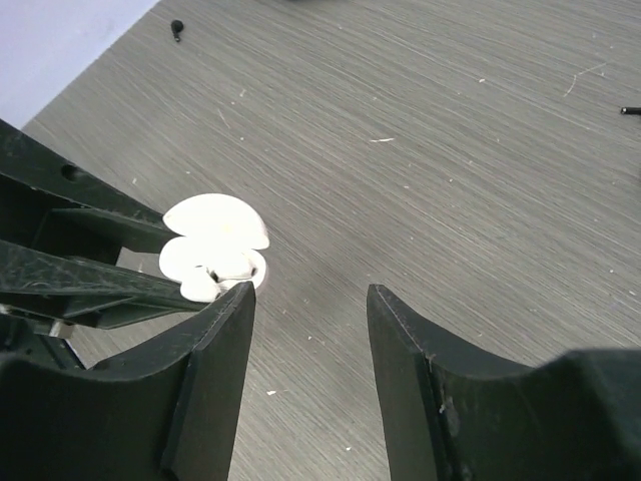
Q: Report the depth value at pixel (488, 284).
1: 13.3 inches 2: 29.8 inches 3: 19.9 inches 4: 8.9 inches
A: 1: 13.3 inches
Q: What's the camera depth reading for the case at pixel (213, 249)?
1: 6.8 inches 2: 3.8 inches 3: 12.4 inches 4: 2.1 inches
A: 1: 6.8 inches
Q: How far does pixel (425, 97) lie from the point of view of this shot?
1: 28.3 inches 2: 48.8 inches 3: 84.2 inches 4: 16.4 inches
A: 4: 16.4 inches
